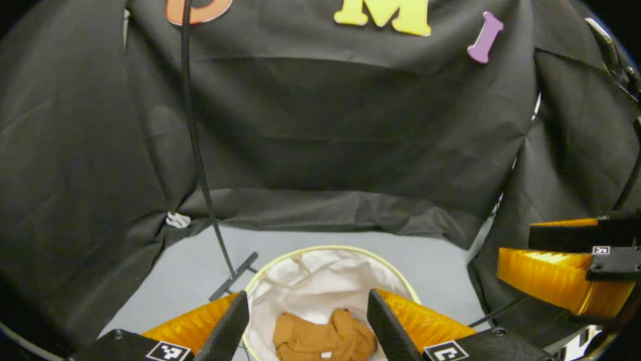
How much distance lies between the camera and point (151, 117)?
788 millimetres

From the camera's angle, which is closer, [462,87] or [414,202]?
[462,87]

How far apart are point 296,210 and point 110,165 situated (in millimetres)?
863

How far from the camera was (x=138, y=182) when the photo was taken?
2.720 feet

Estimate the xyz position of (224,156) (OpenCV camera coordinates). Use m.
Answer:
(-0.386, -0.114, 0.930)

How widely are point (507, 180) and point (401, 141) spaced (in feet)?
1.817

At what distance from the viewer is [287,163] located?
963 millimetres

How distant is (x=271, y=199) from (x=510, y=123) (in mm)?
1128

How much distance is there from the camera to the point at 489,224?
3.330 ft

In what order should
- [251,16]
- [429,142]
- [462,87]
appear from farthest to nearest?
[429,142]
[462,87]
[251,16]

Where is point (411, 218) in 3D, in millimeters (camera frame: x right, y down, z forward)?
(422, 198, 1060)

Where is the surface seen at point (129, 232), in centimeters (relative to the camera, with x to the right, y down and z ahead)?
(-90.3, 26.3, 86.1)

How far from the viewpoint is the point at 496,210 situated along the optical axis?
971mm

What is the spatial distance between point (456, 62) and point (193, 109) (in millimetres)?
962

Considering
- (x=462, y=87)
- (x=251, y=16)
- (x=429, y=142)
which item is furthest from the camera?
(x=429, y=142)

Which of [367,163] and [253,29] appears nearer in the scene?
[253,29]

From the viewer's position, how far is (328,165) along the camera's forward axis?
0.964m

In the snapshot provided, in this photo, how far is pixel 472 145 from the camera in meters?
0.849

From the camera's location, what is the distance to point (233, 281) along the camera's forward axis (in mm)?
969

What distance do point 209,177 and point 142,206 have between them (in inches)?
14.49

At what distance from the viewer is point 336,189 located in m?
1.055
